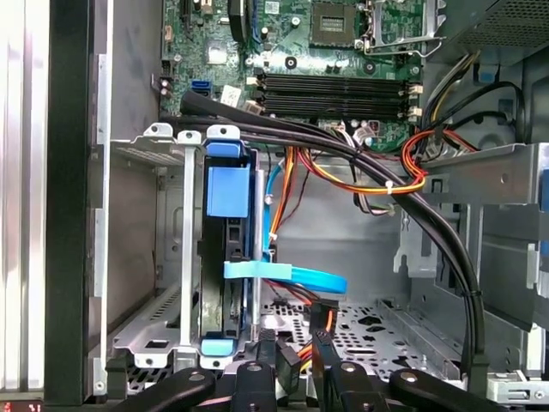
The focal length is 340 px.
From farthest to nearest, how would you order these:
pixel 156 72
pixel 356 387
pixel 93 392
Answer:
pixel 156 72
pixel 93 392
pixel 356 387

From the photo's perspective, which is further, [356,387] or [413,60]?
[413,60]

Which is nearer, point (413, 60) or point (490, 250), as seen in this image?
point (490, 250)

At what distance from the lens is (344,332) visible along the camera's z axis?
0.876 feet

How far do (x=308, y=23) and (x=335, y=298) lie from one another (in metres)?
0.266

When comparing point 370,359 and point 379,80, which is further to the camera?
point 379,80

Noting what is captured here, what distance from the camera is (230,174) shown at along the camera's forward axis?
17.9 cm

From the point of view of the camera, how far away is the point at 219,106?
0.248 meters

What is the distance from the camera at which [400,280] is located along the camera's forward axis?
13.55 inches

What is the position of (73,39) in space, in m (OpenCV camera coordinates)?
(-0.095, -0.080, 0.158)

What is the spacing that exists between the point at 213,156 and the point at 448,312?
0.712 ft

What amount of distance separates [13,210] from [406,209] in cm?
36.6

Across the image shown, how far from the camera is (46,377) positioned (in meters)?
0.162

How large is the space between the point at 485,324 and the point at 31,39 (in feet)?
1.503

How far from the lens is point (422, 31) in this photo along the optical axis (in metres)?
0.309

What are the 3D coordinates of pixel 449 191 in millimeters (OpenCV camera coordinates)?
(139, -14, 268)

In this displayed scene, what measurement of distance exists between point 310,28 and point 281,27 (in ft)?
0.088

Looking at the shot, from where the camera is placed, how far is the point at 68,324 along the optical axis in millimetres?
162

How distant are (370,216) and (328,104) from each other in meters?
0.118

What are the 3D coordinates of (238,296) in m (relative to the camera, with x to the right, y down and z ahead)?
(-0.020, 0.048, 0.188)

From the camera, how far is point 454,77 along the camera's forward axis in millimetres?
307

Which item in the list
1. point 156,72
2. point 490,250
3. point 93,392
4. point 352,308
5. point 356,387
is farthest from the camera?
point 352,308

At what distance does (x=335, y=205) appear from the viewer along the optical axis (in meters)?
0.341
